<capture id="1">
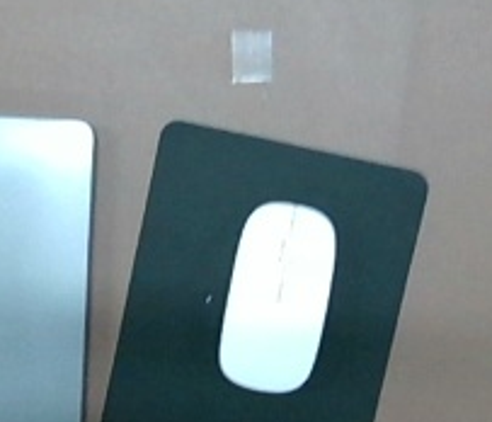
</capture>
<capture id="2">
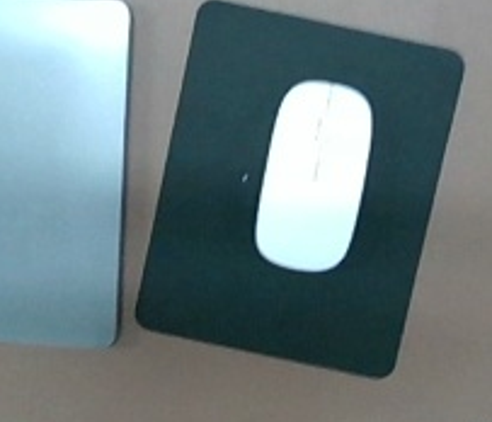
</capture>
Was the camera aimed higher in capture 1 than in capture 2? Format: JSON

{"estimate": "yes"}

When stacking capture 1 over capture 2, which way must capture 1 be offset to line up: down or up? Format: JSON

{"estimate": "up"}

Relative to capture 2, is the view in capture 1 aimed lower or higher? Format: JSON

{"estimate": "higher"}

